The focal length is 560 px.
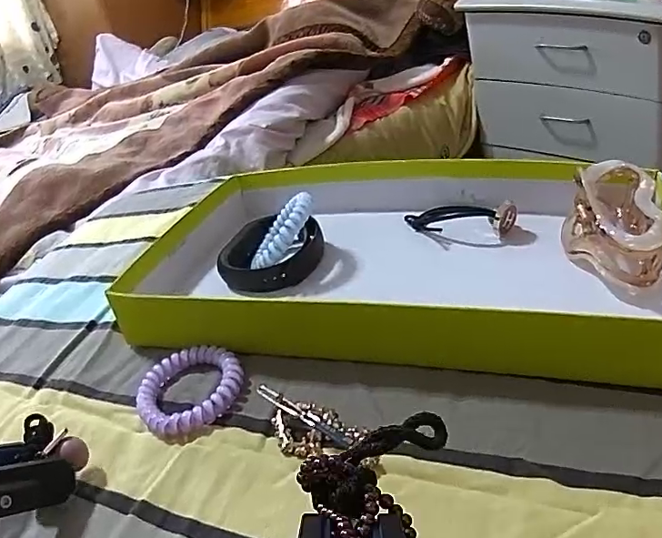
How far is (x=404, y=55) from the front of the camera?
3.683 ft

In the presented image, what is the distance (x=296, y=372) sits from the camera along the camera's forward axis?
0.241 m

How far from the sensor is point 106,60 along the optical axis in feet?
6.443

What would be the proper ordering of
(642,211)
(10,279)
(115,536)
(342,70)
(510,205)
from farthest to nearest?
(342,70) > (10,279) > (510,205) > (642,211) > (115,536)

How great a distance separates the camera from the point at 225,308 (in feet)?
0.799

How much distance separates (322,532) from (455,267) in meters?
0.207

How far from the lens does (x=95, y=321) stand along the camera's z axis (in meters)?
0.324

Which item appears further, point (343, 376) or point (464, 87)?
point (464, 87)

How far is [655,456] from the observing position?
0.532 feet

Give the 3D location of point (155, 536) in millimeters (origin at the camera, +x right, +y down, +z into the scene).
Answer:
(-65, 94, 178)

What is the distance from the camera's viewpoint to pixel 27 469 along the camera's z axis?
0.182 meters

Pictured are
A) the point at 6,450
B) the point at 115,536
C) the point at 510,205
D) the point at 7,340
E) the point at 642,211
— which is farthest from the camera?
the point at 7,340

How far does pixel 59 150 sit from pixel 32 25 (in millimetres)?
1708

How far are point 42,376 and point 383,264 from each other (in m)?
0.202

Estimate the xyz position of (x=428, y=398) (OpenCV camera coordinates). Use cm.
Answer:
(3.8, 5.0, 21.1)

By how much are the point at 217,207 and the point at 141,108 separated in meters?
1.095

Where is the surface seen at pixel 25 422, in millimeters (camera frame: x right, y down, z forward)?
(-138, 62, 218)

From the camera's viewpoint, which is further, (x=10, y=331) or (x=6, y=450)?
(x=10, y=331)

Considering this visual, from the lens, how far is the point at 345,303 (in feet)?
0.717

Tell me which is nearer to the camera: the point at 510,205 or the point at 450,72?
the point at 510,205

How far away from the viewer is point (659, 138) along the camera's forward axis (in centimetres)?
83.7

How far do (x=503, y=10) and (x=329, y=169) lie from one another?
2.521 ft

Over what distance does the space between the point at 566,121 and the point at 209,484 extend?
96.8cm
